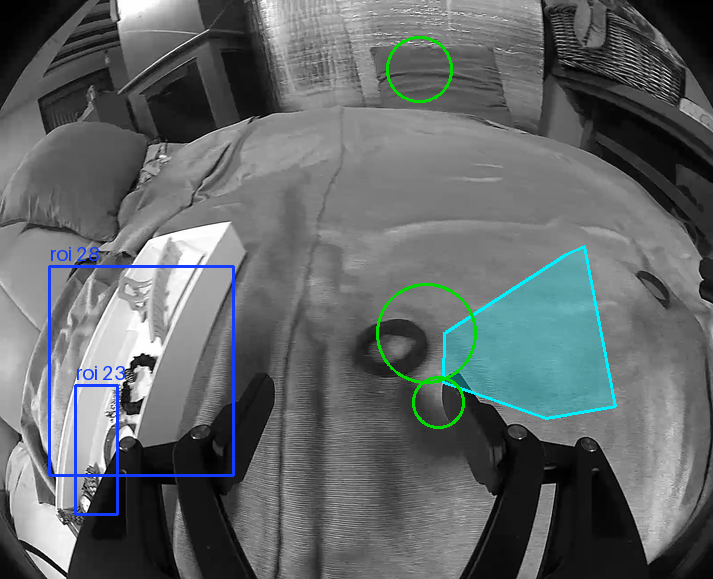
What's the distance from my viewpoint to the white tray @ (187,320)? 17.8cm
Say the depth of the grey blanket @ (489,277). 20.5cm
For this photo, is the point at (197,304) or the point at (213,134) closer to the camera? the point at (197,304)
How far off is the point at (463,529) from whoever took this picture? 9.9cm
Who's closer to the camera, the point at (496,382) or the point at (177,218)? the point at (496,382)
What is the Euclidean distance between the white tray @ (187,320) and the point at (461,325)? 20.2cm
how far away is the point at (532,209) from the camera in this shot 25.6cm
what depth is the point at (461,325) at 18.2cm
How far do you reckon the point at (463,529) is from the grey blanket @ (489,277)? 18.5cm
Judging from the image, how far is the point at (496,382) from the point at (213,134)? 72.4cm
